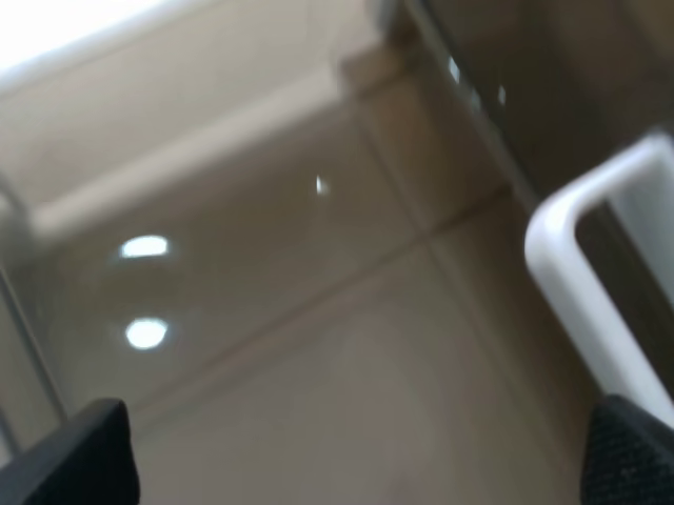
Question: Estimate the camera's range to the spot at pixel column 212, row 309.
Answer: 245 millimeters.

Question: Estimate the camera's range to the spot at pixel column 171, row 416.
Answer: 236 millimeters.

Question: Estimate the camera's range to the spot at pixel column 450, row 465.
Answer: 251 millimeters.

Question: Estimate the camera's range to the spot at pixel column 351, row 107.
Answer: 264 millimeters.

